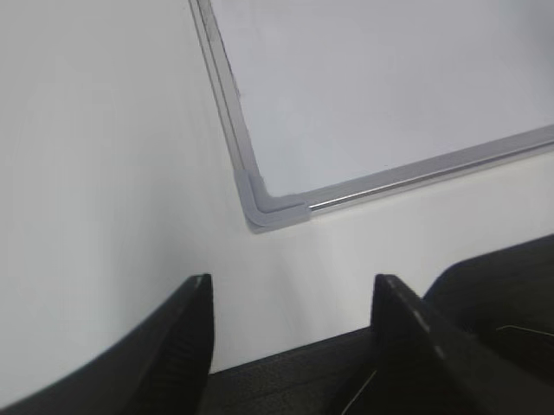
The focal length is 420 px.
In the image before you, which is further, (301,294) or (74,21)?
(74,21)

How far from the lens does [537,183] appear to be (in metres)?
0.314

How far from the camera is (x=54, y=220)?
0.328 meters

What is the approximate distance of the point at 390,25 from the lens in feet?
1.192

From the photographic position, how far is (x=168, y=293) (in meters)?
0.305

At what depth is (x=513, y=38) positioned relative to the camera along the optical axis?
0.352 metres

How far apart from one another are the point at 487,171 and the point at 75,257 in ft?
1.025

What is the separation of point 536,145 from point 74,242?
352 mm

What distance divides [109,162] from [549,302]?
33.3 centimetres

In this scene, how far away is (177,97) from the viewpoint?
357 millimetres

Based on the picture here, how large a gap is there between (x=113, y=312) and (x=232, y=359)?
0.091 metres

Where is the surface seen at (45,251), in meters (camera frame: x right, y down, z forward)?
(-0.173, 0.043, 0.321)

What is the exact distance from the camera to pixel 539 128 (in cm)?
32.5

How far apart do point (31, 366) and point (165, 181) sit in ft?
0.514

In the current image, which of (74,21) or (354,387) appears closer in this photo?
(354,387)

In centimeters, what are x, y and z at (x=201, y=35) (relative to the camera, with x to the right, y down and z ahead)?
(-6.6, -13.8, 37.4)

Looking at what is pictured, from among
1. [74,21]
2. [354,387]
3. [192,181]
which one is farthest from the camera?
[74,21]

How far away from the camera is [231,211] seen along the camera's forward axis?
1.056 feet

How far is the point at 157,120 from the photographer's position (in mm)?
351

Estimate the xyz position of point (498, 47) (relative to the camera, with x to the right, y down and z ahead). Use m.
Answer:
(0.180, -0.119, 0.350)

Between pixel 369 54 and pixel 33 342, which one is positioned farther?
pixel 369 54

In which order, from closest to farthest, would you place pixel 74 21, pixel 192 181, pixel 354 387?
pixel 354 387, pixel 192 181, pixel 74 21

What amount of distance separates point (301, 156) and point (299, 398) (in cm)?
16.9
